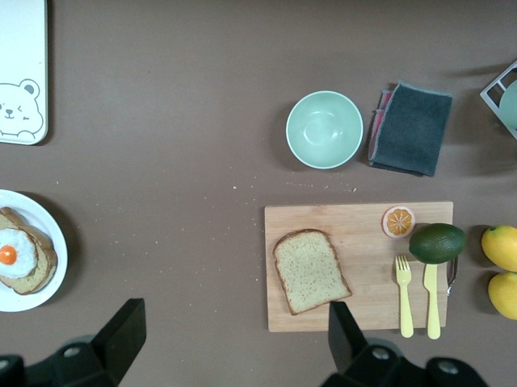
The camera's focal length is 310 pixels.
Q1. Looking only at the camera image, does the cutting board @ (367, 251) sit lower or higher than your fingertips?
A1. In the camera image, the cutting board @ (367, 251) appears higher than the fingertips.

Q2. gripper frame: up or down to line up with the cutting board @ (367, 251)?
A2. Shift down.

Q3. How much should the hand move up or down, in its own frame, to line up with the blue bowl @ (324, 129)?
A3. It's 12.7 cm up.

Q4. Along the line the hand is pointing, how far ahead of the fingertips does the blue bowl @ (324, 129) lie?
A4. Approximately 37.7 cm.

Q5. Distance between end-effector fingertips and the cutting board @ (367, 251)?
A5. approx 43.8 cm

